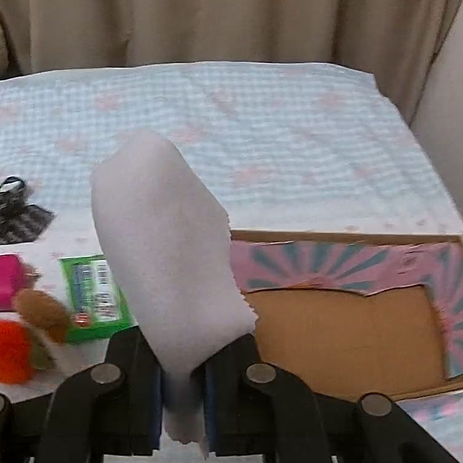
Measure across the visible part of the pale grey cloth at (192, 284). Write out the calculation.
Physical size ≈ 2.9 cm
Endpoints: (129, 307), (231, 270)
Size in pixels = √((231 − 129)² + (307 − 270)²) = 109 px
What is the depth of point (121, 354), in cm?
8.6
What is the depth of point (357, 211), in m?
0.484
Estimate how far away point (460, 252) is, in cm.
32.2
